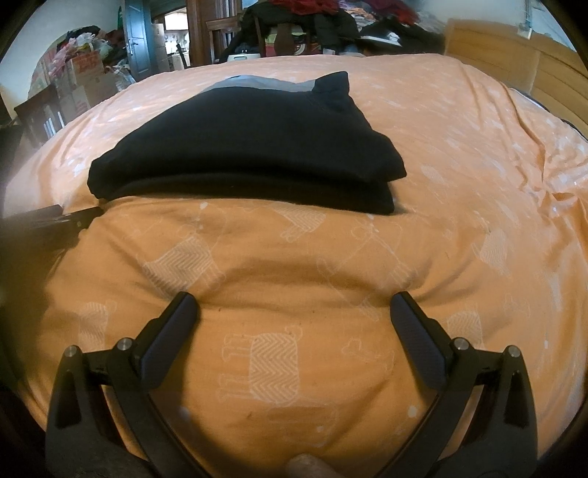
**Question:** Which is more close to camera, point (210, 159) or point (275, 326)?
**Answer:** point (275, 326)

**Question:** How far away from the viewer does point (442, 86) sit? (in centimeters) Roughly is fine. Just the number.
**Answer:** 43

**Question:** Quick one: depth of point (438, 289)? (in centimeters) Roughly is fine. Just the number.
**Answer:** 10

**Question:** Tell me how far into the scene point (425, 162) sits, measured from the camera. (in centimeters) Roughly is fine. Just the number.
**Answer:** 19

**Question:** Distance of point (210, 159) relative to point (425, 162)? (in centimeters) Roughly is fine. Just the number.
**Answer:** 20

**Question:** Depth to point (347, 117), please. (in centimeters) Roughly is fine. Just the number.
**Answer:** 19

